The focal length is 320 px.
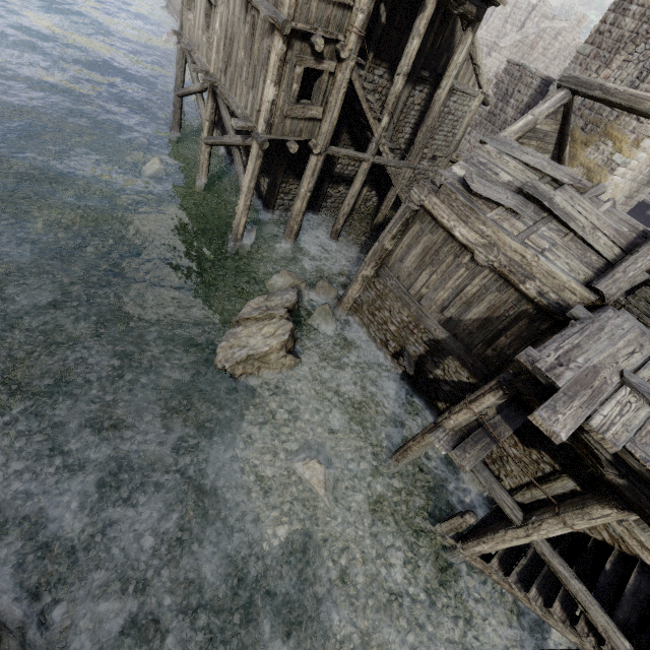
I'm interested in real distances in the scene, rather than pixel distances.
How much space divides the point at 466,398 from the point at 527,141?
8514 millimetres

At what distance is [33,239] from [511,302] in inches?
564

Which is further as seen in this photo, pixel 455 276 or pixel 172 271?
pixel 172 271

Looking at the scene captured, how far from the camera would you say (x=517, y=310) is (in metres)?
7.60

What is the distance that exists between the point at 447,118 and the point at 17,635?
70.2 ft

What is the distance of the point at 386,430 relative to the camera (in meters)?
9.65

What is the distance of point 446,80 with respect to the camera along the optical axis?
11977 mm

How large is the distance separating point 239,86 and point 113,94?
13588 millimetres

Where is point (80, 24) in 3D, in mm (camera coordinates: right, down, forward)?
(-18425, -22639, 24516)

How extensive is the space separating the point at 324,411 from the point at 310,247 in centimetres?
793

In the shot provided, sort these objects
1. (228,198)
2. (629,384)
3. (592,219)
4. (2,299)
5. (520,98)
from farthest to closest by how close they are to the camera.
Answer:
(520,98) > (228,198) > (2,299) > (592,219) > (629,384)

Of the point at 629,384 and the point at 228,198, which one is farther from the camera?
the point at 228,198

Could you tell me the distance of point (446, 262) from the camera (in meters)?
8.71

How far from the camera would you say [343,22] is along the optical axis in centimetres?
923

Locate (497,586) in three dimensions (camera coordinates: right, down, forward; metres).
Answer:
(4.05, 6.16, 7.65)

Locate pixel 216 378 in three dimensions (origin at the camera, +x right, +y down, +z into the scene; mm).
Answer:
(-3092, 1524, 9289)

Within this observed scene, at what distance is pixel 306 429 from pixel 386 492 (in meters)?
2.64

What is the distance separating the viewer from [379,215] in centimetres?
1581

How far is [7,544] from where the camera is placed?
19.0 ft

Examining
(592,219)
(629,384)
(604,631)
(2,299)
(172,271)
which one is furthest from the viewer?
(172,271)

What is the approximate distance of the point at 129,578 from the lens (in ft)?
19.8

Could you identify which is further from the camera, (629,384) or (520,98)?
(520,98)

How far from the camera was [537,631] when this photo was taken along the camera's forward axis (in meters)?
7.23
